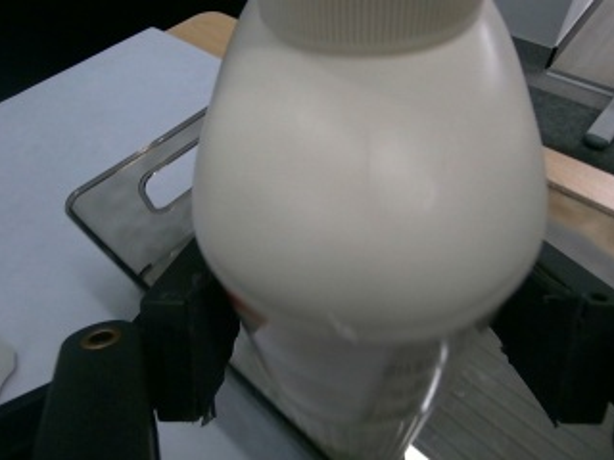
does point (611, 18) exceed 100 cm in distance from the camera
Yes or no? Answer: Yes.
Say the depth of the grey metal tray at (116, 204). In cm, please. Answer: About 22 cm.
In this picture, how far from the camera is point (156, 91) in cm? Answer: About 39 cm.
